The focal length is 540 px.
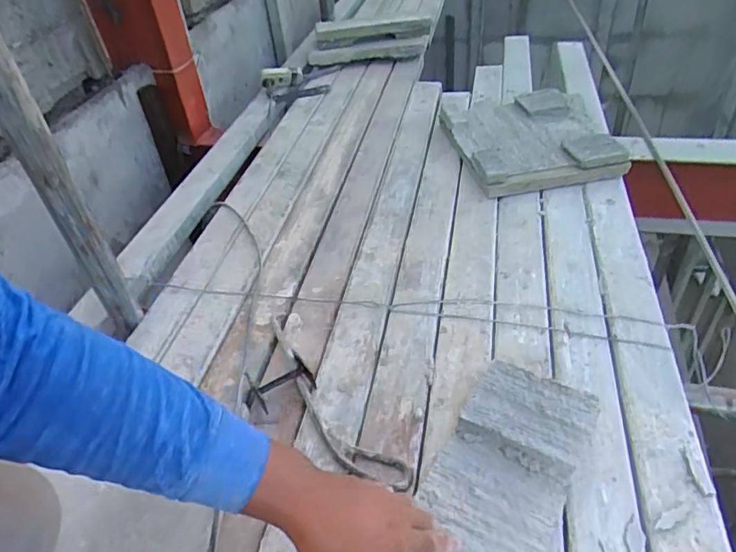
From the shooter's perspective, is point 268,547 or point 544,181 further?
point 544,181

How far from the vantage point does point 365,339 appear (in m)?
0.815

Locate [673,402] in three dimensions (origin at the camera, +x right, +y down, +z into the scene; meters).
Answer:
(0.385, 0.160, 0.682)

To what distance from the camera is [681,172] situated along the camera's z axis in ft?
4.095

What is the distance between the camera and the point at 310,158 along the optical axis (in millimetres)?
1263

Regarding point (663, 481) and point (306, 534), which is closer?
point (306, 534)

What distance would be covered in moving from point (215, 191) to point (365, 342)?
61.2 cm

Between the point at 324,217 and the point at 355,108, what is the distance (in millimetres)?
564

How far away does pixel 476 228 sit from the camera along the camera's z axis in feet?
3.251

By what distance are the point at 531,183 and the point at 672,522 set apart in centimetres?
67.1

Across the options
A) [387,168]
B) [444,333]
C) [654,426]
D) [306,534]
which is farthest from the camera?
[387,168]

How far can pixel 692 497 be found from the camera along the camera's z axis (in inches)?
23.15

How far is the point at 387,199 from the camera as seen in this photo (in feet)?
3.607

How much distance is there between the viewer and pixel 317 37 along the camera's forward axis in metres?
1.768

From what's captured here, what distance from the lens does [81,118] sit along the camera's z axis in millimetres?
1287

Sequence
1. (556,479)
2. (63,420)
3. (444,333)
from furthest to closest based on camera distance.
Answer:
(444,333), (556,479), (63,420)

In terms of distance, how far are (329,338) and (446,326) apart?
0.178 meters

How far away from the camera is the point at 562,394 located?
639mm

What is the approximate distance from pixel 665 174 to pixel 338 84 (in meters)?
0.931

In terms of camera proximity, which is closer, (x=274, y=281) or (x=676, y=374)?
(x=676, y=374)

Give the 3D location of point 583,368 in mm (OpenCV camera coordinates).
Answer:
(294, 126, 739)

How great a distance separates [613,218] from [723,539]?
22.60 inches

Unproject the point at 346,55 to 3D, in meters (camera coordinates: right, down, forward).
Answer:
(-0.067, -0.703, 1.727)
